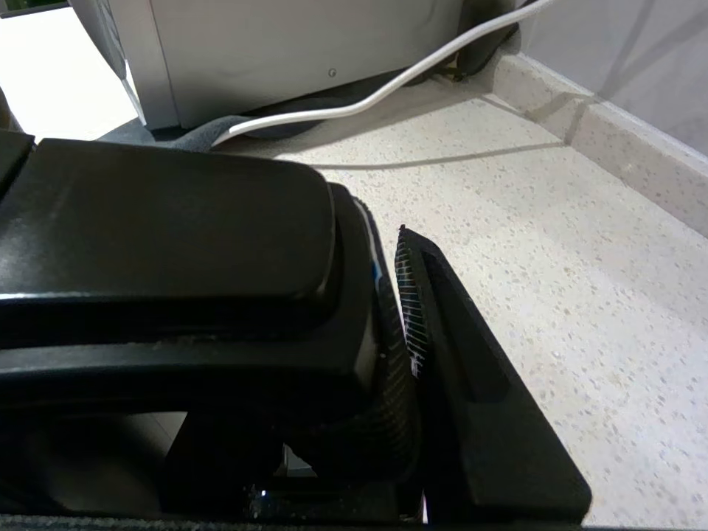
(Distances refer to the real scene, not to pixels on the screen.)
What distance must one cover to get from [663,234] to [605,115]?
11.3 centimetres

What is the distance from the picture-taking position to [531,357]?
31.4 cm

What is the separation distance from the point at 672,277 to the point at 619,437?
0.463ft

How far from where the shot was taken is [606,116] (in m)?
0.424

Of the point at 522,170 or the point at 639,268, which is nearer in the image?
the point at 639,268

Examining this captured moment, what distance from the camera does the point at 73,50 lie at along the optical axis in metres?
0.545

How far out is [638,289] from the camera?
35.2cm

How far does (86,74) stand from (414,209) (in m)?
0.400

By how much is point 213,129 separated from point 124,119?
0.139 metres

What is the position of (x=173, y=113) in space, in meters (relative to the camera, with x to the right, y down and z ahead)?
(-0.152, -0.127, 0.388)

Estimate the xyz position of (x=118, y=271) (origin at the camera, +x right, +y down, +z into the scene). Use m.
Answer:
(-0.027, 0.001, 0.053)

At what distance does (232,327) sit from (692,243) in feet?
1.393

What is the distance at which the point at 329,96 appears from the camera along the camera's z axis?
47.2cm

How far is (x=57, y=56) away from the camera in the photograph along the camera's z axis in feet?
1.763

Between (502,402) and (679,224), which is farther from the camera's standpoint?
(679,224)

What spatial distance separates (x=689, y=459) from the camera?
27.2 centimetres

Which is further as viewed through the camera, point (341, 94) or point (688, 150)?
point (341, 94)

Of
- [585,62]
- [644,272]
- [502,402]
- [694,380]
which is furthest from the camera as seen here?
[585,62]

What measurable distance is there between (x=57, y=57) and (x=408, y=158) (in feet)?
1.440

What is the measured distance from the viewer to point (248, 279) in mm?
55

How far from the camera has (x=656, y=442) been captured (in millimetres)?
278

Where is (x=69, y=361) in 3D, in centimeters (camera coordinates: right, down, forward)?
(-3.2, 1.1, 5.1)

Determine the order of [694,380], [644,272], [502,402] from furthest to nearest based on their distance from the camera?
[644,272], [694,380], [502,402]
